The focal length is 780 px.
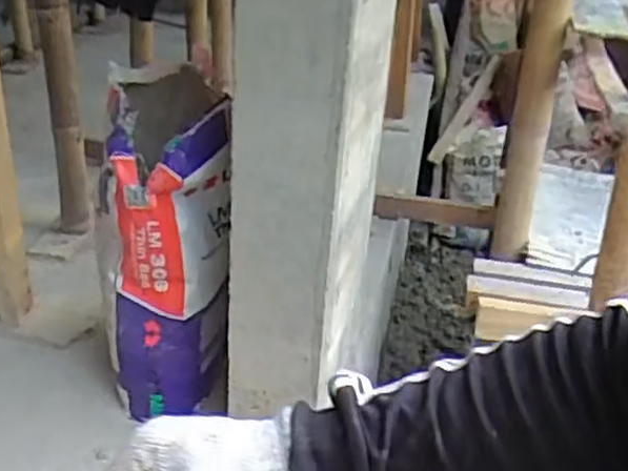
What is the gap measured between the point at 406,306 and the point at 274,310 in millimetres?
1709

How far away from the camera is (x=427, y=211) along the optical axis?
7.478 feet

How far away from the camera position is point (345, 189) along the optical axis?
1.171m

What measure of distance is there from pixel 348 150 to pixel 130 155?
1.131ft

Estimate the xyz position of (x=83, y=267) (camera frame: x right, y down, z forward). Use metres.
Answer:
(-0.557, 0.078, 1.872)

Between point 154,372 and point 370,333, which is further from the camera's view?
point 370,333

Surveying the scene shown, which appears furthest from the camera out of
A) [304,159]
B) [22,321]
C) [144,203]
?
[22,321]

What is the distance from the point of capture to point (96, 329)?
5.556 feet

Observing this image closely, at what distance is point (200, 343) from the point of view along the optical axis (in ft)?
4.747

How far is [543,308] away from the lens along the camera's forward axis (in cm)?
152.9

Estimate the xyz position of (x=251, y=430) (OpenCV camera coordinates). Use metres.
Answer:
(-0.038, 0.118, 0.471)

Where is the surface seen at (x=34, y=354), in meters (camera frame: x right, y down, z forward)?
(-0.588, 0.251, 1.626)

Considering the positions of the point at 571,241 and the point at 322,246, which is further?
the point at 571,241

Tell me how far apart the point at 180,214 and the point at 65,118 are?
0.822 meters

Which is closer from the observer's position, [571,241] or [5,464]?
[5,464]

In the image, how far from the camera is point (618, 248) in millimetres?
1324

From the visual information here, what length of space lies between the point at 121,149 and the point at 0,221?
1.717 ft

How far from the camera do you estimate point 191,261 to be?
4.402 ft

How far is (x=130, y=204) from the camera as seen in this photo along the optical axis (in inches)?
48.35

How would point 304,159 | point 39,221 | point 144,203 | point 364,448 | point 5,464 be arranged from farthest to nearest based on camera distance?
point 39,221 > point 5,464 > point 144,203 > point 304,159 > point 364,448

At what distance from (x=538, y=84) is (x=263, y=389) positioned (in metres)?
0.880

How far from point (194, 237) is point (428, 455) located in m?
0.936

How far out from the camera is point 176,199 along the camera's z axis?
1.253 metres
